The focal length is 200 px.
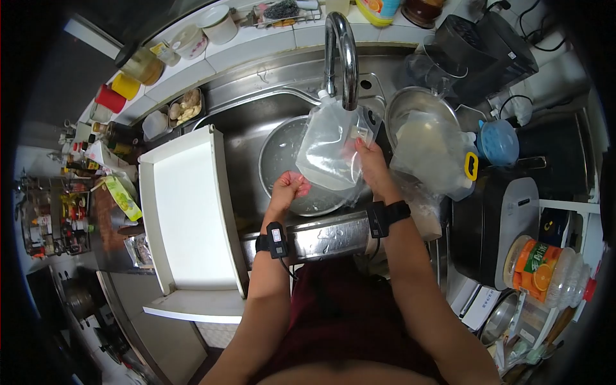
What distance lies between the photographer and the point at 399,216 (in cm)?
36.6

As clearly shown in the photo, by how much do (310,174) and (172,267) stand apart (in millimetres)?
554

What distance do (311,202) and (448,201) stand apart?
412 millimetres

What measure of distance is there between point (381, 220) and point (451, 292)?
448mm

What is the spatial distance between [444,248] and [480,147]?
0.34 m

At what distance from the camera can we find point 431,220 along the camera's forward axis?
18.95 inches

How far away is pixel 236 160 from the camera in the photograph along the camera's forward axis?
705 mm

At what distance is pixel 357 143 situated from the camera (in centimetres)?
43.8

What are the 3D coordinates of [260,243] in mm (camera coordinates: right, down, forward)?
(-116, 99, 402)

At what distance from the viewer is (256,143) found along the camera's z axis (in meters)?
0.70

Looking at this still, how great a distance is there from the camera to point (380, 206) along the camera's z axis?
36.1cm

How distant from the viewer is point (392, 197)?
0.41m

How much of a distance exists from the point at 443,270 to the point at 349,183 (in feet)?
1.44

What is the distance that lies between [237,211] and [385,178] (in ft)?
1.77

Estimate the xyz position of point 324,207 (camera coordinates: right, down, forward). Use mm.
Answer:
(29, 29, 590)

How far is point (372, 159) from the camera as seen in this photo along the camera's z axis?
0.41 m

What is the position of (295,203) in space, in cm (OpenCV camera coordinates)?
(-5.9, 2.0, 59.7)

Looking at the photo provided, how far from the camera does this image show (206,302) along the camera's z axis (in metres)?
0.43
